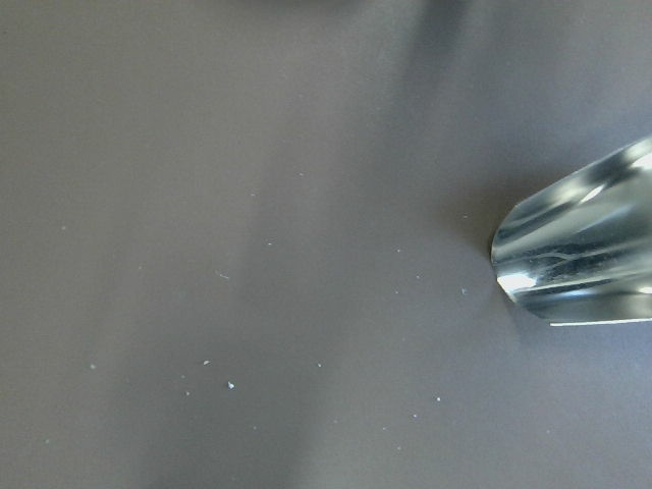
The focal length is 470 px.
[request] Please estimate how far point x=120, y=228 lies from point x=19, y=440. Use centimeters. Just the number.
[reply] 13.5
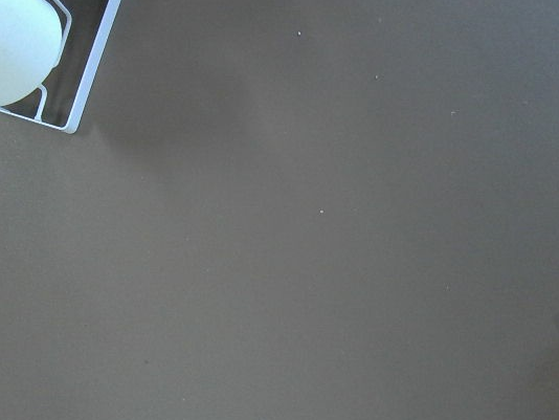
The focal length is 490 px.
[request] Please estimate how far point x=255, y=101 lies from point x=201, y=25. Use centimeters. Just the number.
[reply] 7.2
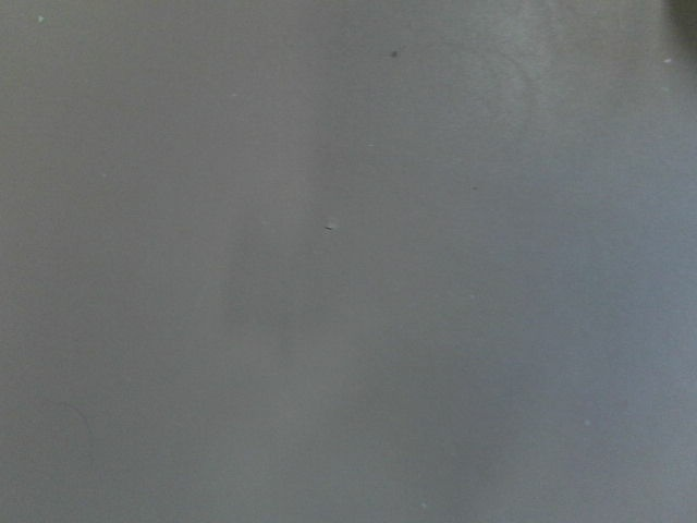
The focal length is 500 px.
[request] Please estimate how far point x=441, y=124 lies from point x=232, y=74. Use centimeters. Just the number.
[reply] 11.5
